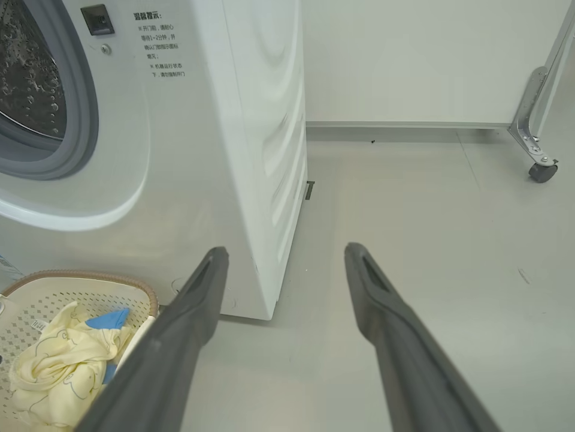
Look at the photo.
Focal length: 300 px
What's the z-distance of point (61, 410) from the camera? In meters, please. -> Approximately 0.358 meters
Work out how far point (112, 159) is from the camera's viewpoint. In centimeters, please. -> Approximately 33.2 centimeters
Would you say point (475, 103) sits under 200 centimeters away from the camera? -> Yes
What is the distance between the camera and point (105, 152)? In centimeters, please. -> Approximately 32.7 centimeters
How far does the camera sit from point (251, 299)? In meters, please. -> Approximately 0.456 meters
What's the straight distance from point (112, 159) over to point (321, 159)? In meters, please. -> Approximately 0.655 meters
